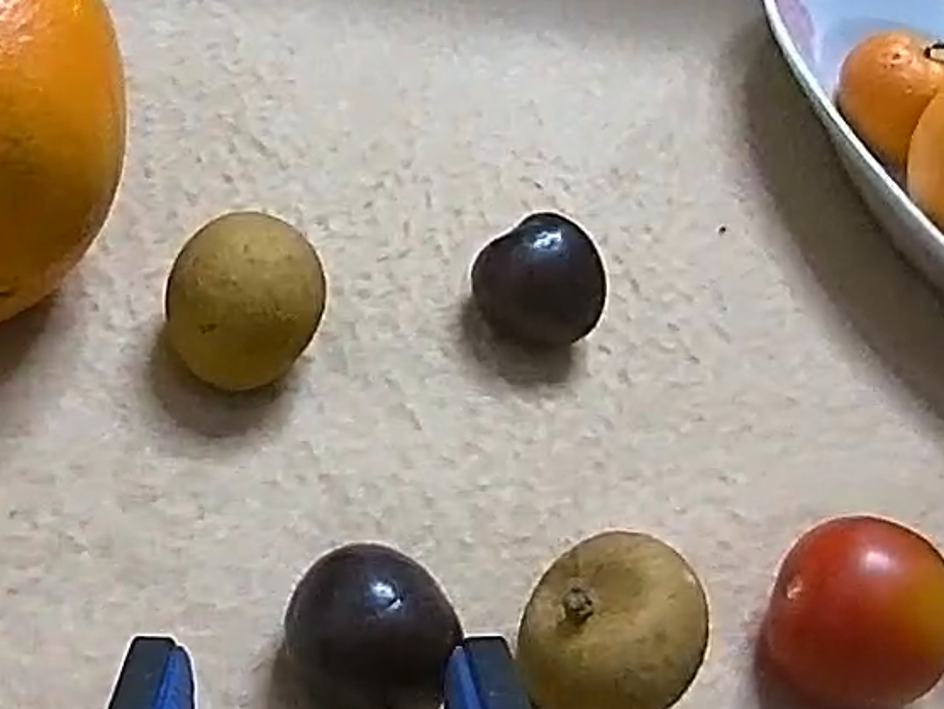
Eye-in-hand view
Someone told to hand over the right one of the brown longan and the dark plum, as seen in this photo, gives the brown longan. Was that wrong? No.
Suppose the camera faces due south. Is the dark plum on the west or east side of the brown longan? East.
